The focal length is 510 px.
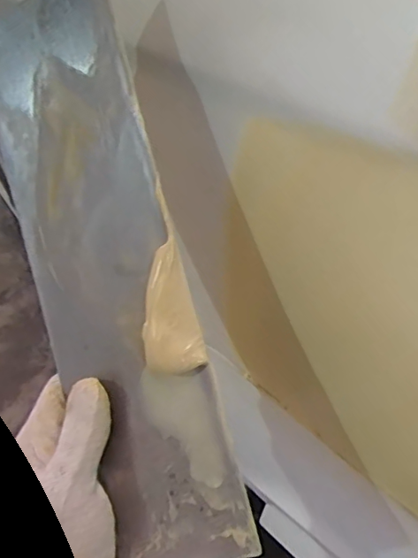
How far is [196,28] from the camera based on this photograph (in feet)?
1.192

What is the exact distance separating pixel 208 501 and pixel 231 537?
22 millimetres

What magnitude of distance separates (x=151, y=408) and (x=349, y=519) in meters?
0.236

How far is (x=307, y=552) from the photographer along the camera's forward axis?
0.599 m

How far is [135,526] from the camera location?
0.300 meters

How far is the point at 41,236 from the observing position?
32.3 centimetres

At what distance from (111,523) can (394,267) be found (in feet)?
0.681

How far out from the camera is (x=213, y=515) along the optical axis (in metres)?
0.282

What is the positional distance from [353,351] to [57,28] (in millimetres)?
250

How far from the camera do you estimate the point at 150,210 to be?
287 millimetres

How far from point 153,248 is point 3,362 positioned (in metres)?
1.095

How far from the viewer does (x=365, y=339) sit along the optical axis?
0.265m

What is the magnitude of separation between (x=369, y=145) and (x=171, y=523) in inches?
8.98

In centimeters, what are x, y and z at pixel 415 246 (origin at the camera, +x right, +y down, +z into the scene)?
(9.6, -1.5, 23.3)

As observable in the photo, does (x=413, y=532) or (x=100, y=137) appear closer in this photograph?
(x=100, y=137)

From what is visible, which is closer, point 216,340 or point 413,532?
point 413,532

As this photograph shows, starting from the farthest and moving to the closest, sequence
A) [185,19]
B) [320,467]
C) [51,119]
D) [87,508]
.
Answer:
[320,467], [185,19], [51,119], [87,508]

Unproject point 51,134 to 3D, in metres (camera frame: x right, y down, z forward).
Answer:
(-0.094, -0.086, 0.312)

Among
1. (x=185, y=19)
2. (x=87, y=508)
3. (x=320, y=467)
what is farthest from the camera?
(x=320, y=467)

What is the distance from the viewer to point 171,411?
28.8cm

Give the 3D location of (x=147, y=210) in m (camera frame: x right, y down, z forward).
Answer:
(-0.034, -0.039, 0.289)

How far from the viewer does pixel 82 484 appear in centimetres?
28.0

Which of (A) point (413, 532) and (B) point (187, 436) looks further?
(A) point (413, 532)
